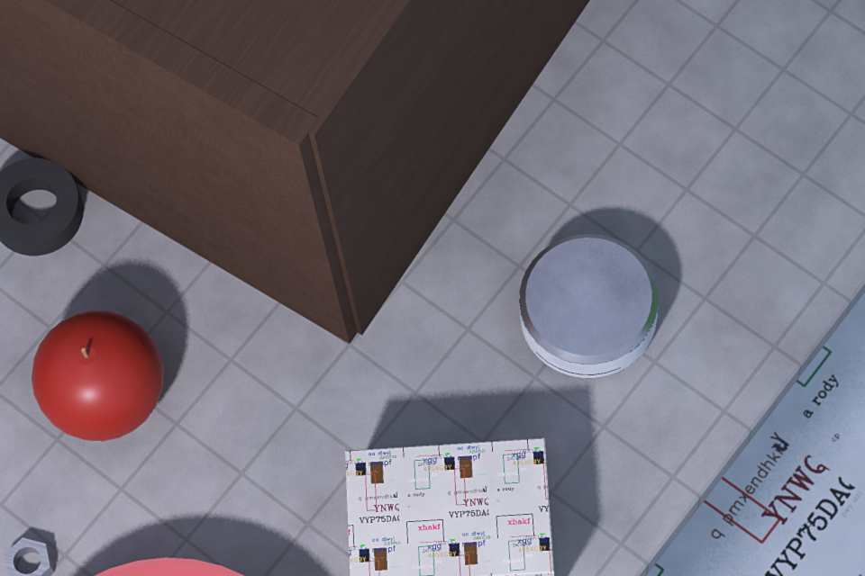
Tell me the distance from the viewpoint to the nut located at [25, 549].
~1.48 m

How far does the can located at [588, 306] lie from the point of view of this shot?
~1.49 m

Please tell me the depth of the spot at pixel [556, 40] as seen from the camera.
~1.58 m

